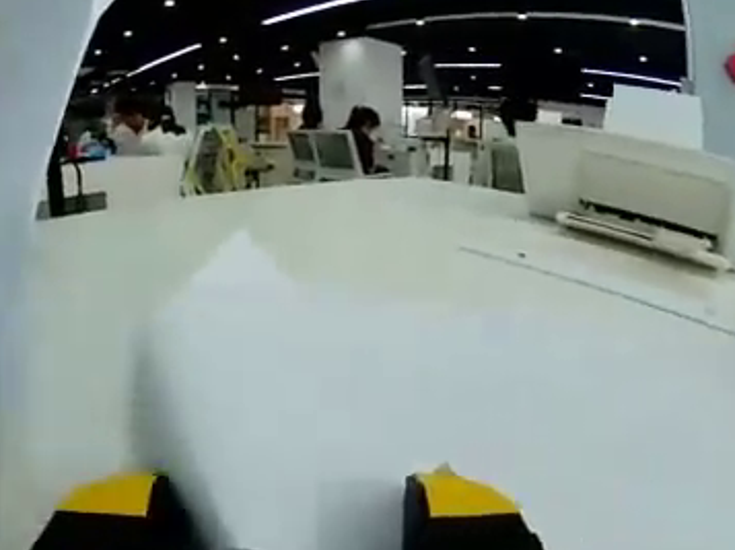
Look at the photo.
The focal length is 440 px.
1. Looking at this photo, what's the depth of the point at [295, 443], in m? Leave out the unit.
0.142
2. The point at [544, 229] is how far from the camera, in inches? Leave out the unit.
22.2
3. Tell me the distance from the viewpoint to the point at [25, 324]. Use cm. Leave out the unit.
20.2
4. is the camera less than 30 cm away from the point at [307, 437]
yes
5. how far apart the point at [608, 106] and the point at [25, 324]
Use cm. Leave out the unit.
100.2
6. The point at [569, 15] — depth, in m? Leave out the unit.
4.289
